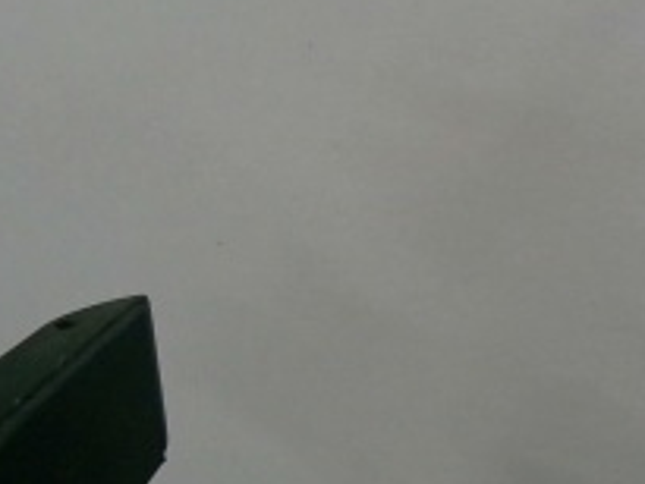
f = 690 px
camera to pixel (x=561, y=146) distance pls
[cm]
19.1cm
Which is nearer to the camera, would you say: pixel (x=281, y=45) or pixel (x=615, y=121)?
pixel (x=615, y=121)
camera-to-pixel (x=149, y=136) minus camera-to-pixel (x=413, y=366) (cm)?
5.7cm
What depth would a depth sensor at the camera report for pixel (x=429, y=262) (cm)?
18.3cm
Determine whether pixel (x=413, y=350) is positioned at a distance of less than 40cm from the camera. Yes or no?
yes
